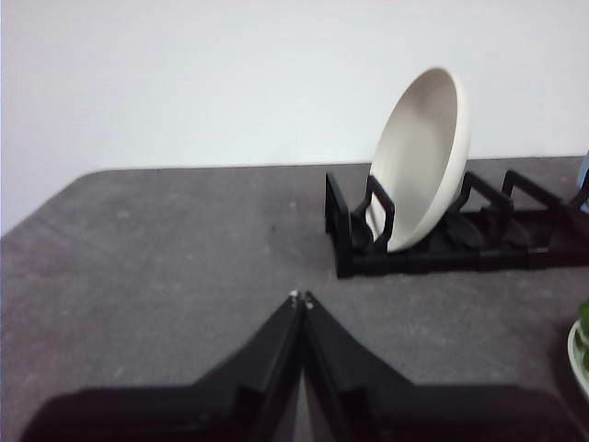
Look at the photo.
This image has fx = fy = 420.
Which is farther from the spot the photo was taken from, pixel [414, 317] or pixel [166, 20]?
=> Pixel [166, 20].
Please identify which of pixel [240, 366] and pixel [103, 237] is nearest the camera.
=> Pixel [240, 366].
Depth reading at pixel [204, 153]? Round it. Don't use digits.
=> Seventy-eight centimetres.
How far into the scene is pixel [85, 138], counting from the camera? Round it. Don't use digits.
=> Seventy-six centimetres.
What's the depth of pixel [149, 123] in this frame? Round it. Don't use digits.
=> Seventy-five centimetres.
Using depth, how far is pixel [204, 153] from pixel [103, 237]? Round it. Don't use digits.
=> Thirty centimetres.
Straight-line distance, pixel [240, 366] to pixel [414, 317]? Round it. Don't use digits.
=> Thirty-two centimetres.
